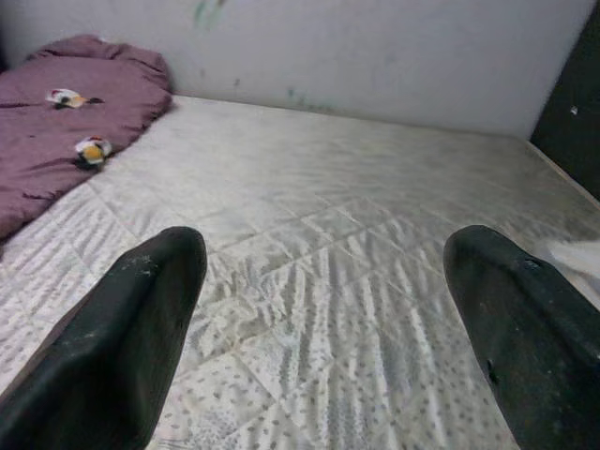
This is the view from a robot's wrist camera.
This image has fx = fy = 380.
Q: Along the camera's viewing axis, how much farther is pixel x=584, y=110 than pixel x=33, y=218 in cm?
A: 37.7 cm
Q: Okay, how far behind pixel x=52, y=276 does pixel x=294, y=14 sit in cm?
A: 56.6 cm
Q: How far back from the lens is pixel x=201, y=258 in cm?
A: 10.2 cm
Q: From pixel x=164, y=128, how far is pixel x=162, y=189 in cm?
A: 32.2 cm
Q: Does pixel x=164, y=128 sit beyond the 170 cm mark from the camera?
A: No
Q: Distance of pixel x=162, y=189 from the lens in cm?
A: 79.7 cm
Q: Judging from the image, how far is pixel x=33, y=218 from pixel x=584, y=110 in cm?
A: 134.6 cm
